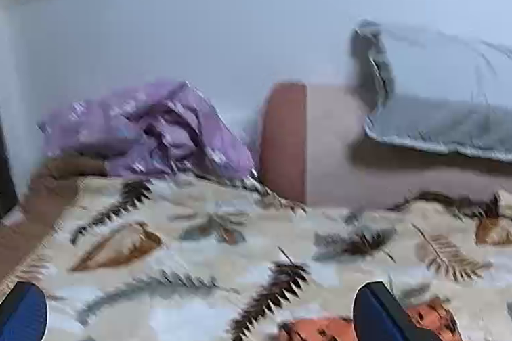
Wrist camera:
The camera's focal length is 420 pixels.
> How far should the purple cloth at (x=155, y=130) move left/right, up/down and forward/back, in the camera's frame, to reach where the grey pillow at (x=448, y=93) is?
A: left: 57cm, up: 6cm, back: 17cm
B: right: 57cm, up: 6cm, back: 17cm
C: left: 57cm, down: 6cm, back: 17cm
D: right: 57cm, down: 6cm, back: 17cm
B
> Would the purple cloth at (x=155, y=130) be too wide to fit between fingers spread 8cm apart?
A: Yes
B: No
A
